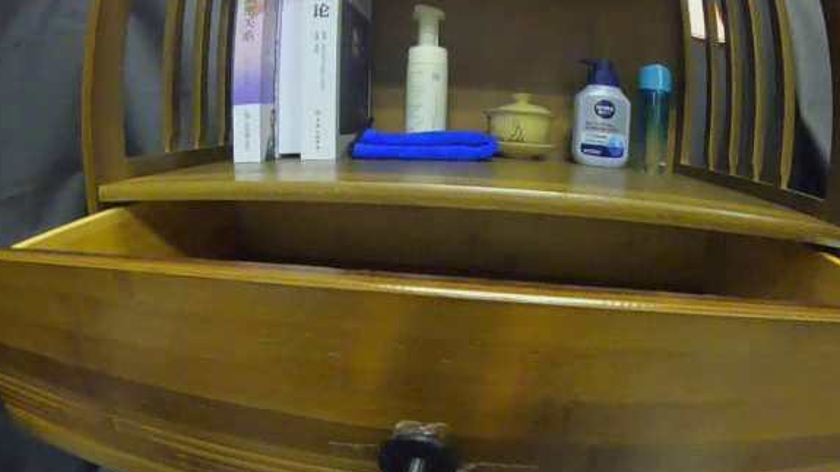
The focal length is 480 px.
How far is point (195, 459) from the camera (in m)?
0.182
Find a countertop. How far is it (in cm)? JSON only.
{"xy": [472, 181], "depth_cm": 27.4}
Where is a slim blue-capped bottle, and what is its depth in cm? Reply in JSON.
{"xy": [655, 117], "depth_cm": 44.1}
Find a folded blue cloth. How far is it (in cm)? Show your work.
Position in the image: (424, 145)
Edge pixels: (352, 144), (497, 146)
Apparent size = √((497 - 352)² + (146 - 144)²) = 145 px
Real size ≈ 13.6 cm
Depth = focal length · real size / apparent size = 480 · 13.6 / 145 = 45.0 cm
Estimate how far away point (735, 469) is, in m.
0.142
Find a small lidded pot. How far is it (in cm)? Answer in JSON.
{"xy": [520, 123], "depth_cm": 46.8}
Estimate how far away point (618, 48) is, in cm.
48.8
